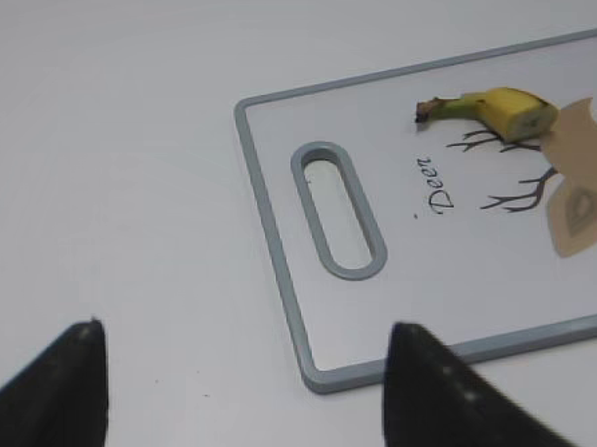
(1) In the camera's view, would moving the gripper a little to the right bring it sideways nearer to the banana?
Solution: yes
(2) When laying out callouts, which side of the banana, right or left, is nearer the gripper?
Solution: left
